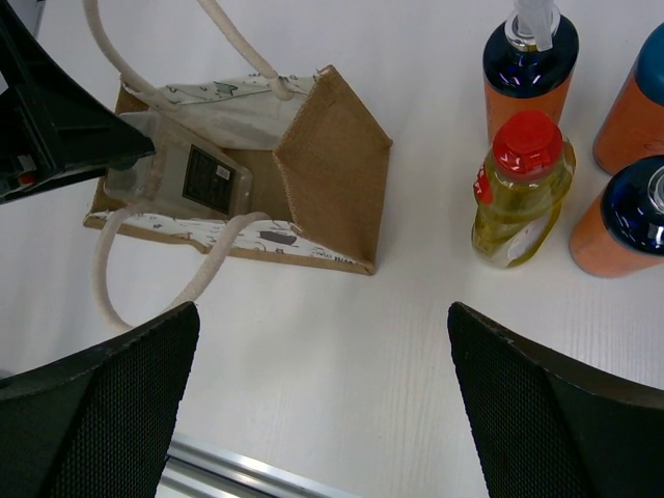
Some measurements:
Along where the gripper points, the separation between its tips and the bag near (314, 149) is 0.178 meters.
Measured along the approach axis, the fingertips are short of the red cap near (529, 140) by 0.069 meters.
The lateral correction needed for the red cap near (529, 140) is to the right.
Projected onto the approach axis, the distance from the fingertips to the blue-capped bottle near (533, 73) comes to 0.157 meters.
The TCP must translate sideways to align with the bag, by 0.009 meters to the left.
